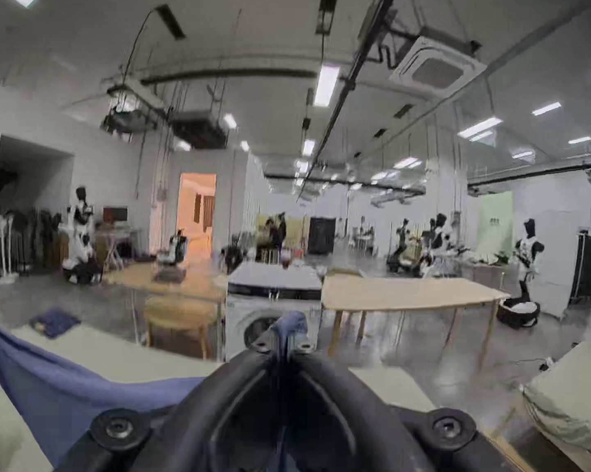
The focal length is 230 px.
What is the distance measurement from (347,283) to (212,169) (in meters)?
5.458

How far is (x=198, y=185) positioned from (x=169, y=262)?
3.491 metres

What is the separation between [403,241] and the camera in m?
6.126

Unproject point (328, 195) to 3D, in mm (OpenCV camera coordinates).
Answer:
(1071, -1285, 7394)

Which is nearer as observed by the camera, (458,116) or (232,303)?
(232,303)

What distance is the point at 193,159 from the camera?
5982 mm

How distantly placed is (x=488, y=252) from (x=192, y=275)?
5029 millimetres

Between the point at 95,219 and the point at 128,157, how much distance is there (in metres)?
1.948

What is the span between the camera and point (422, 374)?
1.670 meters

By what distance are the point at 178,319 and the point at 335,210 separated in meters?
6.419

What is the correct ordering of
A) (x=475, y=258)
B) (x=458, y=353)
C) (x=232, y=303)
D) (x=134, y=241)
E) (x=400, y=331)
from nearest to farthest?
1. (x=232, y=303)
2. (x=458, y=353)
3. (x=400, y=331)
4. (x=475, y=258)
5. (x=134, y=241)

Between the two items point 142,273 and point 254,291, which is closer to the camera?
point 254,291

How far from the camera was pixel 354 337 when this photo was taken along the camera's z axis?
8.004 feet

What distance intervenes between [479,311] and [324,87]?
4.514 meters

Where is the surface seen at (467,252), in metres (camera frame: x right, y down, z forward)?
(3.335, 0.332, 3.730)

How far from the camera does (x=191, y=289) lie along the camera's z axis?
145.2cm

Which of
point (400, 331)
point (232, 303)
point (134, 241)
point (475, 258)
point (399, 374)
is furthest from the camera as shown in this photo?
point (134, 241)

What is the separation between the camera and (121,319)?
207.4cm

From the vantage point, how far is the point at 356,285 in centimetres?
185.4

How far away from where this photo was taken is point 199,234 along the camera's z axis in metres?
6.229

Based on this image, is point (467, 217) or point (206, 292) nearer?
point (206, 292)

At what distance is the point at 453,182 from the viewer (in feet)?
17.835

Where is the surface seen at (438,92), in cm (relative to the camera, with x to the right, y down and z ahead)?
(213.4, -207.0, 258.8)
